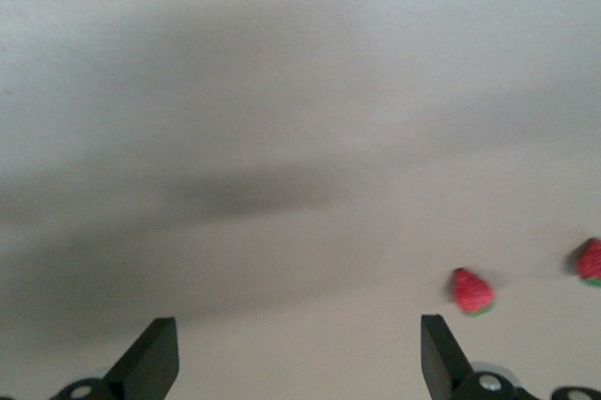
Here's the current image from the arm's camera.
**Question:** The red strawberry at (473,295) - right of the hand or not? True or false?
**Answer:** true

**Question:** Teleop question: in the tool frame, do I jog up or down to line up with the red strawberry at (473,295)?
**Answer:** down

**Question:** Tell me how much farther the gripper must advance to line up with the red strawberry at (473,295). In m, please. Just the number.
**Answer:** 0.158

